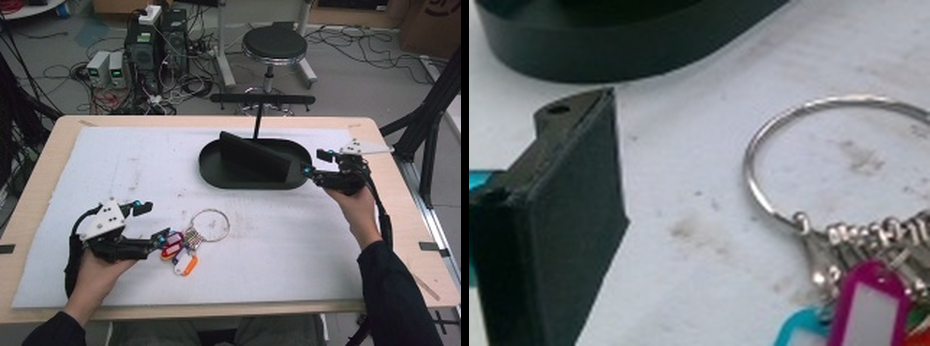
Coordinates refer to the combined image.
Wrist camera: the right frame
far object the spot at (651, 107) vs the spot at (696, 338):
the spot at (651, 107)
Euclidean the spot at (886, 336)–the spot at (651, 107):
15.7 cm
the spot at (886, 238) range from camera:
19.7 cm
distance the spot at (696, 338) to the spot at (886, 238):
6.9 cm
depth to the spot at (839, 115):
26.0 cm
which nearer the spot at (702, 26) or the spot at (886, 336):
the spot at (886, 336)
